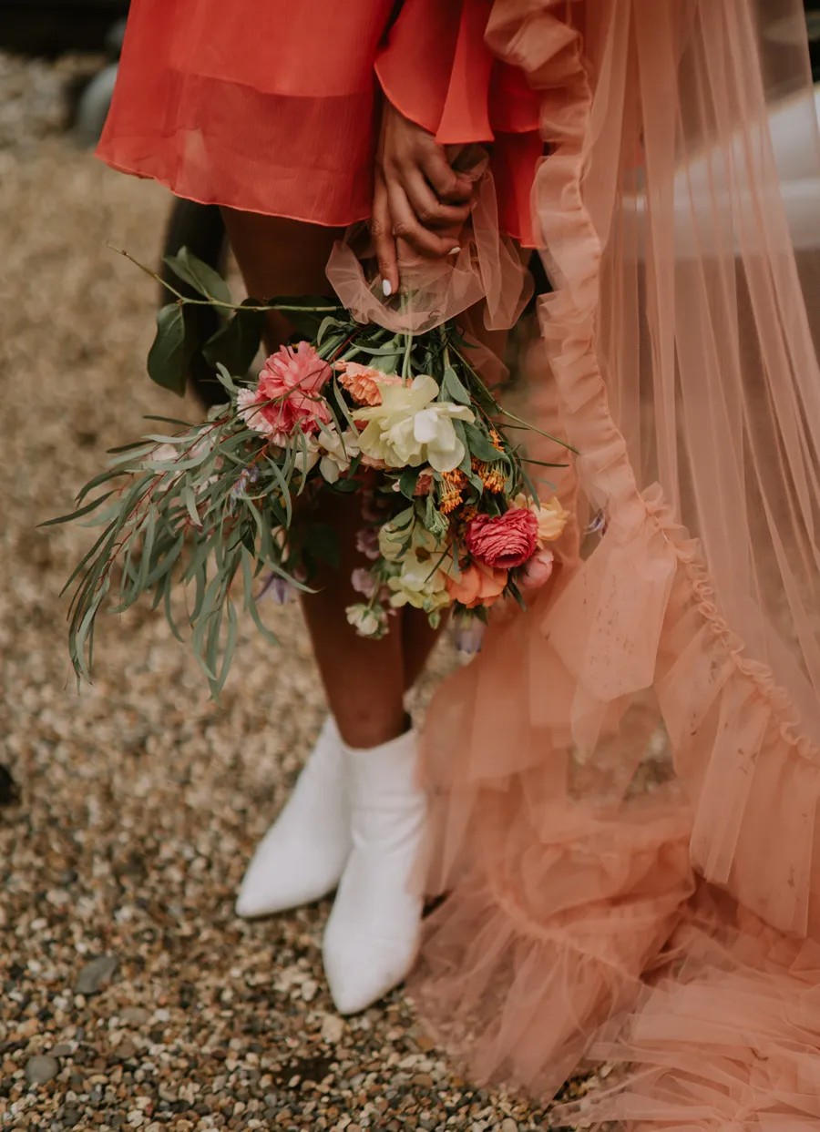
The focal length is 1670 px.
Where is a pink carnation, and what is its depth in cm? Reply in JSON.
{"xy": [288, 394], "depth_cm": 118.4}
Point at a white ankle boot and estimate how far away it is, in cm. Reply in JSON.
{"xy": [377, 877], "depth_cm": 148.5}
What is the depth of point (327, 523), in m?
1.37
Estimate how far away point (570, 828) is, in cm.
145.9
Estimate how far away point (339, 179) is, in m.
1.19
